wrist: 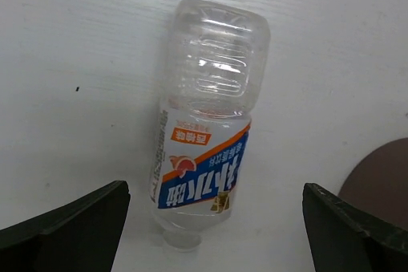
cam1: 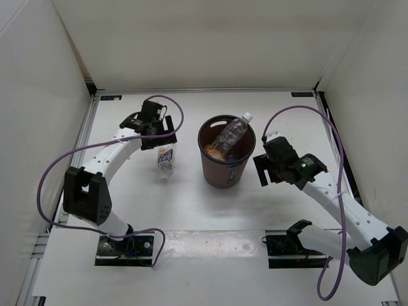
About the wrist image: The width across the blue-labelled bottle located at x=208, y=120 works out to 62 millimetres.
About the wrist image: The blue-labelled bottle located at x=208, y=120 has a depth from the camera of 204 millimetres.
